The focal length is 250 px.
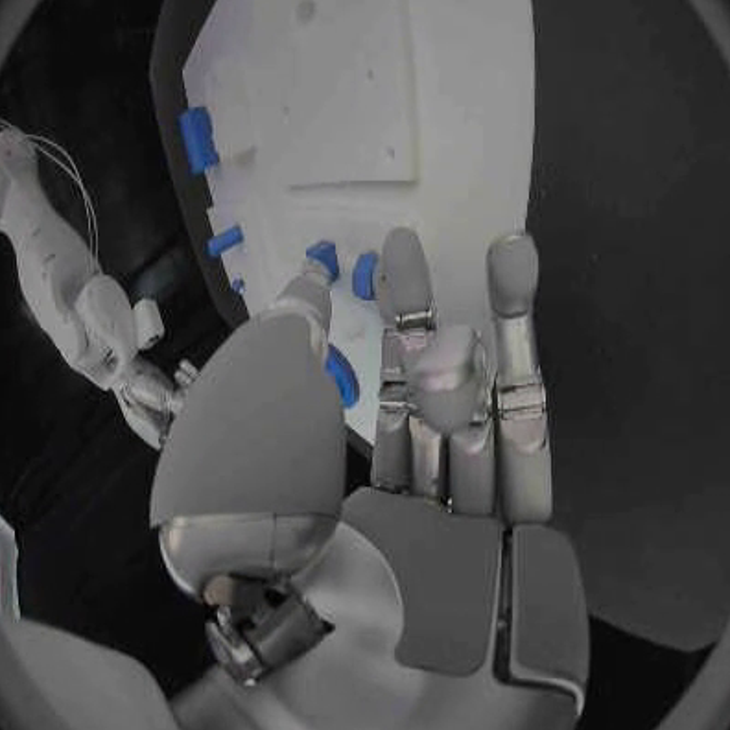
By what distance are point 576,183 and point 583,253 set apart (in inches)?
0.90

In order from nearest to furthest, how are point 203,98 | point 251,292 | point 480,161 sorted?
point 480,161 < point 203,98 < point 251,292

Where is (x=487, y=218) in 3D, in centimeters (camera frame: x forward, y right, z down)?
(9.6, 5.5, -5.2)

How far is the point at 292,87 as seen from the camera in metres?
0.115

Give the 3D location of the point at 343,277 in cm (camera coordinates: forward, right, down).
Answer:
(18.2, -1.6, -5.2)

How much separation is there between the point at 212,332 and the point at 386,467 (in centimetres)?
121.9

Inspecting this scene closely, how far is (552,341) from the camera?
104mm

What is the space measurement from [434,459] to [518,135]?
10.5 cm

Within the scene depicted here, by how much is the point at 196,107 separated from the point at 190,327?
1.073m

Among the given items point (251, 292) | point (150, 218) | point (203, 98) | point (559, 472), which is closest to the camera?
point (559, 472)

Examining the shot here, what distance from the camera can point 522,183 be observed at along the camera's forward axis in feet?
0.255

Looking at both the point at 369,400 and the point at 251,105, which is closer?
the point at 251,105

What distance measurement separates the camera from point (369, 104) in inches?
3.77

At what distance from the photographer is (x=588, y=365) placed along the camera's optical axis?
92 millimetres

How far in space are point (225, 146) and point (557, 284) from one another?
307 millimetres

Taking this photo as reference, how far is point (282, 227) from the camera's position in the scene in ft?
0.676

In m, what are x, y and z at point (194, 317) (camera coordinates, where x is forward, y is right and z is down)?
(1.011, -0.804, -0.168)

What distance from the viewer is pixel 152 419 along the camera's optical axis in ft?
0.812

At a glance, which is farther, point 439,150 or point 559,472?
point 559,472

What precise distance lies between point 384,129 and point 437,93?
0.101 ft

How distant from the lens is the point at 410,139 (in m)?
0.095

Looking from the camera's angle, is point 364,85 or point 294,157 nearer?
point 364,85

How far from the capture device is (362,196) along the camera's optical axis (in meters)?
0.133
